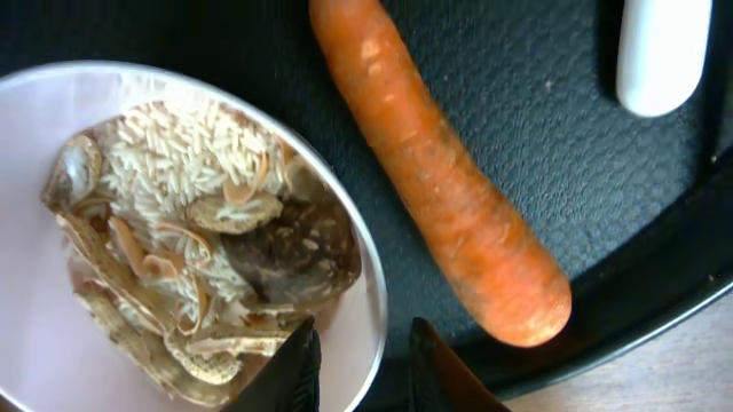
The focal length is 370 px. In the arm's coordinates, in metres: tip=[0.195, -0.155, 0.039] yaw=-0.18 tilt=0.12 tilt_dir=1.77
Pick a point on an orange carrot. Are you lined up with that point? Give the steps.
Orange carrot: pixel (507, 279)
Where the gripper would land: (364, 321)
Gap right in the picture ≈ 0.040 m
Gap up in the picture ≈ 0.008 m
Picture right, in the arm's axes = (cos(yaw), sin(yaw)) = (cos(-0.18), sin(-0.18)) = (0.984, -0.179)
Picture up, in the arm's axes = (-sin(yaw), cos(yaw)) = (0.179, 0.984)
Move = gap right · picture right + gap up · picture up = 0.040 · (0.984, -0.179) + 0.008 · (0.179, 0.984) = (0.041, 0.001) m
Target = tip + move = (0.195, -0.155) + (0.041, 0.001) = (0.236, -0.154) m
Length of the move = √(0.041² + 0.001²) = 0.041 m
Lined up (within 0.02 m)? 0.041 ≥ 0.02, so no
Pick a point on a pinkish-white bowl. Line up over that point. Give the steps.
Pinkish-white bowl: pixel (67, 372)
Where the gripper would land: (364, 321)
Gap right in the picture ≈ -0.096 m
Gap up in the picture ≈ -0.028 m
Picture right, in the arm's axes = (cos(yaw), sin(yaw)) = (cos(-0.18), sin(-0.18)) = (0.984, -0.179)
Picture up, in the arm's axes = (-sin(yaw), cos(yaw)) = (0.179, 0.984)
Move = gap right · picture right + gap up · picture up = -0.096 · (0.984, -0.179) + (-0.028) · (0.179, 0.984) = (-0.099, -0.010) m
Target = tip + move = (0.195, -0.155) + (-0.099, -0.010) = (0.096, -0.165) m
Length of the move = √((-0.099)² + (-0.010)²) = 0.100 m
Lined up already (within 0.02 m)? 0.100 ≥ 0.02, so no
